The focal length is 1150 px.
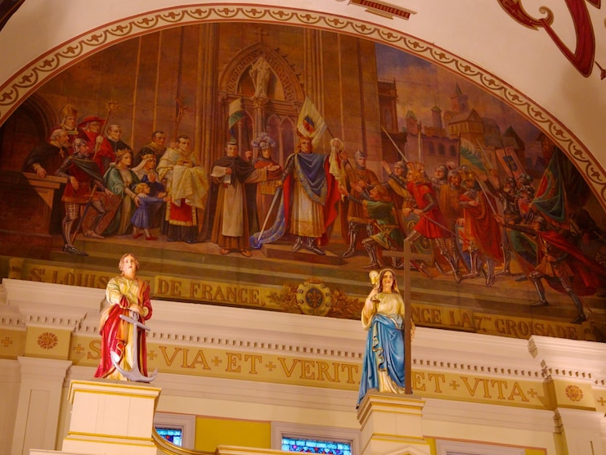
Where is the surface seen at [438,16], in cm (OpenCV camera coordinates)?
(187, -291, 1584)

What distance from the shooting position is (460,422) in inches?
512

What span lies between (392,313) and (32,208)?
4.80 meters

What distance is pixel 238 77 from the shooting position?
15.3m

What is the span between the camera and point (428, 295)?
14.0 m

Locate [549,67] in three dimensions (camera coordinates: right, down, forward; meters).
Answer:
(3.35, -2.17, 15.60)

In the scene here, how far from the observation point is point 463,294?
14140mm

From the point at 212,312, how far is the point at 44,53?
428 cm

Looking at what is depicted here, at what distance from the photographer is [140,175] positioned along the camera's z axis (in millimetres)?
14150

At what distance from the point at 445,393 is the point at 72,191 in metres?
5.02

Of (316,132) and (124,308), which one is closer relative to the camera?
(124,308)

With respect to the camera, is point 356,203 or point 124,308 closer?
point 124,308

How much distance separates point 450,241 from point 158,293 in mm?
3801

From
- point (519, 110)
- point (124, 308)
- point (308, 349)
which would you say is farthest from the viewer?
point (519, 110)

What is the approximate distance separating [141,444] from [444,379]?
479 centimetres

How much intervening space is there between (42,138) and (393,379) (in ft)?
19.0

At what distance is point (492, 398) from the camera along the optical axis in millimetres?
13324

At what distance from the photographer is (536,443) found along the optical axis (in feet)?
42.8

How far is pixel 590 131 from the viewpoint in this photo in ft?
51.0

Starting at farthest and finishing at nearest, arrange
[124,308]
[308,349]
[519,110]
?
[519,110]
[308,349]
[124,308]

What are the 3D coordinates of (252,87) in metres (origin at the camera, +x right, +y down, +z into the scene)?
(-0.67, -1.87, 15.27)

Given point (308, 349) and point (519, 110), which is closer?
point (308, 349)

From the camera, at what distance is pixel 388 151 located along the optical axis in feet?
49.7
